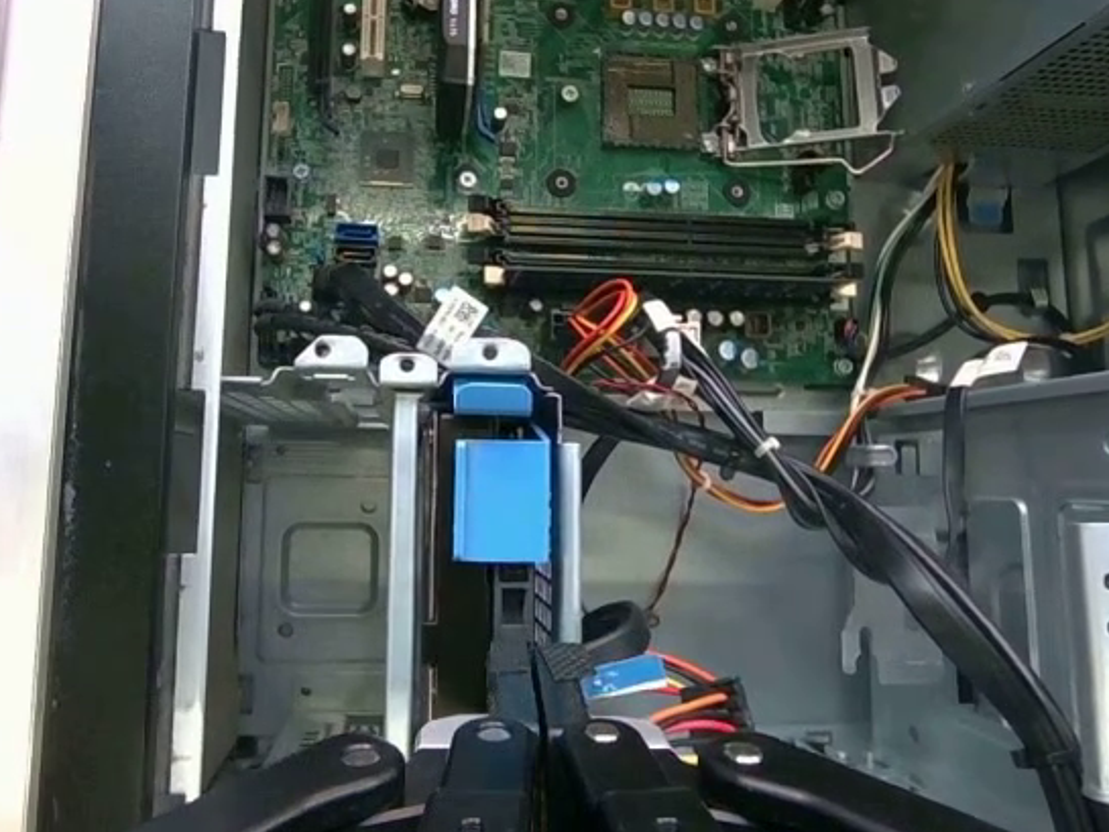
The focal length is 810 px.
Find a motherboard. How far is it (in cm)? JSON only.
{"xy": [511, 66], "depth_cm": 33.5}
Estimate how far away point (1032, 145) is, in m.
0.318
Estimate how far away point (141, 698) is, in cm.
14.6
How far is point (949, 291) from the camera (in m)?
0.320
